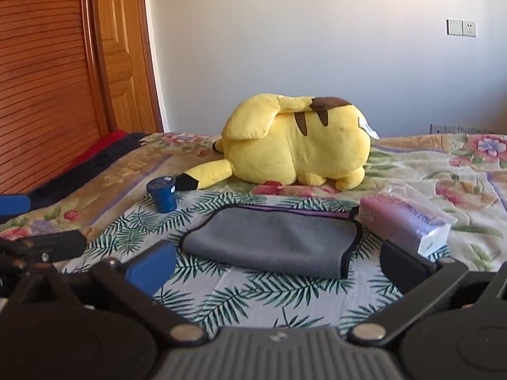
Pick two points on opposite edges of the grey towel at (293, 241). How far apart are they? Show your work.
Physical size ≈ 28.8 cm
Edge pixels: (186, 232), (354, 247)
Size in pixels = √((354 - 186)² + (247 - 232)²) = 169 px
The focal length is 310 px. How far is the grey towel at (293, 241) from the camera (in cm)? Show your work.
Distance = focal length × physical size / size in pixels = 310 × 28.8 / 169 = 52.8 cm
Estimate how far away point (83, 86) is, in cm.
87.5
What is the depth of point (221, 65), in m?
1.788
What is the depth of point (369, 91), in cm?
160.6
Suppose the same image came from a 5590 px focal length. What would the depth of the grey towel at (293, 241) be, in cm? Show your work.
Distance = focal length × physical size / size in pixels = 5590 × 28.8 / 169 = 952.6 cm
